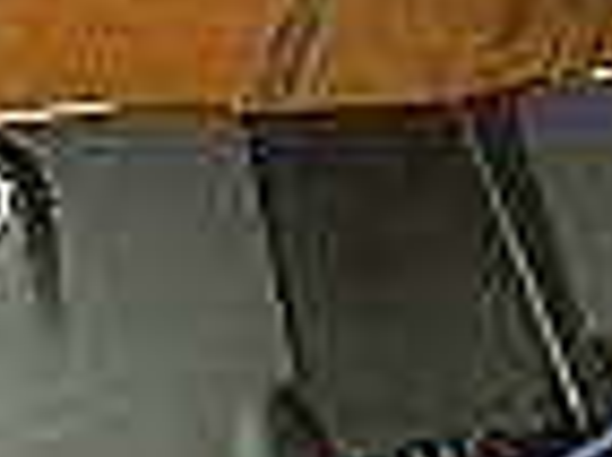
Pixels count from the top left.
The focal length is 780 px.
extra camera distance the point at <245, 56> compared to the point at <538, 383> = 31.6 cm
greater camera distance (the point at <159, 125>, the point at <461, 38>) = The point at <461, 38>
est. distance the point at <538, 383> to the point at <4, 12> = 58.9 cm
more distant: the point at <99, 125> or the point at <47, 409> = The point at <99, 125>
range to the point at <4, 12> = 75.1 cm
